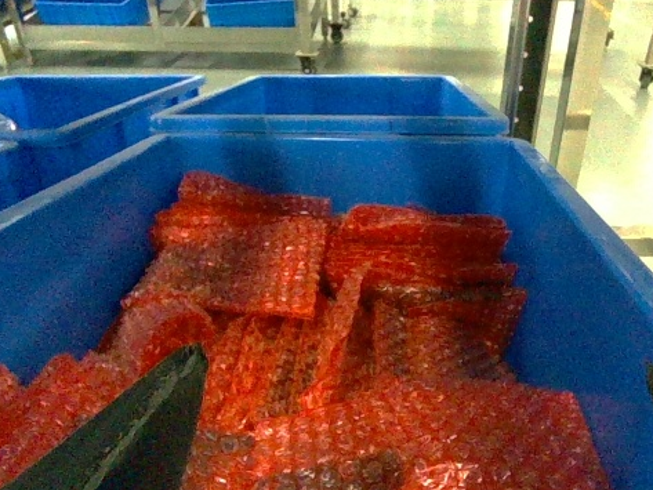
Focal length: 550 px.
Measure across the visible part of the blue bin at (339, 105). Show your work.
True size ≈ 35.2 cm
Edges: (178, 105), (490, 105)
Apparent size = 490 - 178 = 312 px
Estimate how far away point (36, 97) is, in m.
0.963
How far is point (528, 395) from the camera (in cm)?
28.7
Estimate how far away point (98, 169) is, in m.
0.408
